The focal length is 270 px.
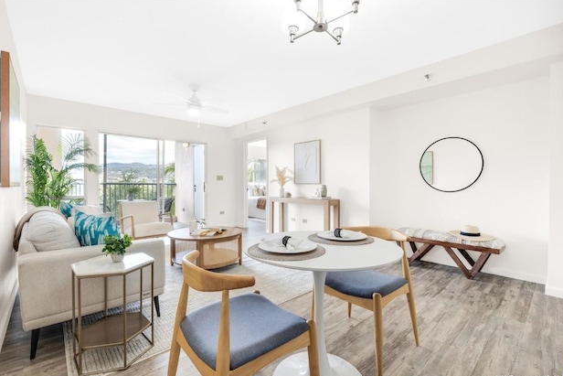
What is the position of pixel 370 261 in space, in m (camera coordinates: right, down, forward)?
(0.41, 0.33, 1.25)

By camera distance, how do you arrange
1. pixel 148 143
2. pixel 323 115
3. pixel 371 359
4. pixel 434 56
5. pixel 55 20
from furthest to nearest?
pixel 148 143 > pixel 323 115 > pixel 434 56 > pixel 55 20 > pixel 371 359

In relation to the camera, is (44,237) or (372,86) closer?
(44,237)

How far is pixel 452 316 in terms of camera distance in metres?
2.28

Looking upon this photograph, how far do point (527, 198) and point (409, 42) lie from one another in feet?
7.19

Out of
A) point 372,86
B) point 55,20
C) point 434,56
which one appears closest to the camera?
point 55,20

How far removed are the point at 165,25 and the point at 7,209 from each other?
81.3 inches

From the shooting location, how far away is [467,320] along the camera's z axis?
2220 millimetres

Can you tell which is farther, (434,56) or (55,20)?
(434,56)

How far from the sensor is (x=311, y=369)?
3.89 feet

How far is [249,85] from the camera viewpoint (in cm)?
395

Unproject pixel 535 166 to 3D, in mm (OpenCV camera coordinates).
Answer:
(2804, -242, 3067)

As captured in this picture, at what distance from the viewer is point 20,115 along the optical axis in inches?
118

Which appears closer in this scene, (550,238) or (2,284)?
(2,284)

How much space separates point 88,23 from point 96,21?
93 mm

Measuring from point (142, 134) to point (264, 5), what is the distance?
13.9ft

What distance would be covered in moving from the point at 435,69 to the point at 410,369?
3146mm

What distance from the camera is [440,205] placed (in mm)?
3798

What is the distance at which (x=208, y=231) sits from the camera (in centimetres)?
339

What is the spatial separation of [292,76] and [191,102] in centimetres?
155

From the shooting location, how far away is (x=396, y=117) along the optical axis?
14.0ft

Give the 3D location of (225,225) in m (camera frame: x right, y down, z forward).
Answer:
(-1.37, 0.91, 6.63)

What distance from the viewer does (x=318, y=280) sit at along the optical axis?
1.49m
